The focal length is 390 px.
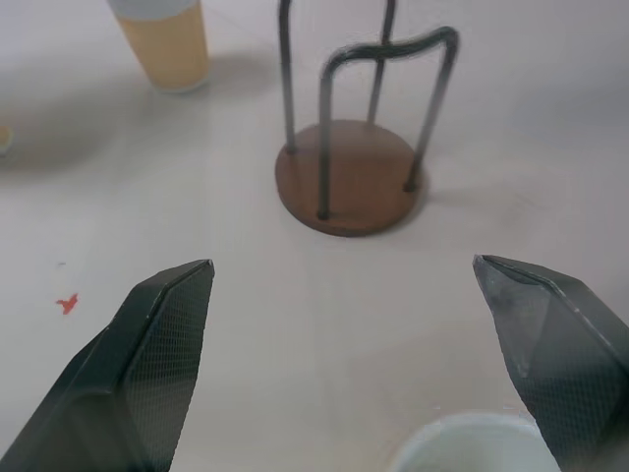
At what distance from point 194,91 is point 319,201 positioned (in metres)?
0.176

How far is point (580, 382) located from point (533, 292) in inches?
0.73

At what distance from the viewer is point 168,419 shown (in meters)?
0.070

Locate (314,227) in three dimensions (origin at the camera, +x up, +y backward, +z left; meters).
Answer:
(0.006, -0.260, -0.003)

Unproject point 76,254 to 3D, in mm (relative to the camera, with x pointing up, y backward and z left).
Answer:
(-12, -247, 149)

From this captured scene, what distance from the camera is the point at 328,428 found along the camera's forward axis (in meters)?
0.194

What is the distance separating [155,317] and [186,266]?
26 mm

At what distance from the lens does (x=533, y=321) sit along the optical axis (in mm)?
77

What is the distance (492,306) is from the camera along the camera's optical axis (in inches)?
3.62

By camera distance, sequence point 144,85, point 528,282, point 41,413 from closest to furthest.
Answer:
point 41,413 → point 528,282 → point 144,85

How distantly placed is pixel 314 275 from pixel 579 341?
184 mm

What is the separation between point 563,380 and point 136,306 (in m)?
0.078

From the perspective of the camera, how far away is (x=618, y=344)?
0.201 feet

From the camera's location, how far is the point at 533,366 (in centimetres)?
7.6

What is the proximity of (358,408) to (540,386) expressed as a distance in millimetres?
141

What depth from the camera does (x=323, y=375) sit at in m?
0.208

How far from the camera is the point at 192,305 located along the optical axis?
0.085m

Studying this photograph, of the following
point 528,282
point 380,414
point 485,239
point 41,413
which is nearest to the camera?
point 41,413

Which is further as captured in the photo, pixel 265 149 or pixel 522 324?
pixel 265 149

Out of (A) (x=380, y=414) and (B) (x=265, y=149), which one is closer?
(A) (x=380, y=414)

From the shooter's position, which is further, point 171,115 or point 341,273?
point 171,115

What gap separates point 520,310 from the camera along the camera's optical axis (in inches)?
3.19

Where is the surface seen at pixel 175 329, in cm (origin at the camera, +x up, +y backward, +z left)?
(-1.8, -7.5, 2.6)
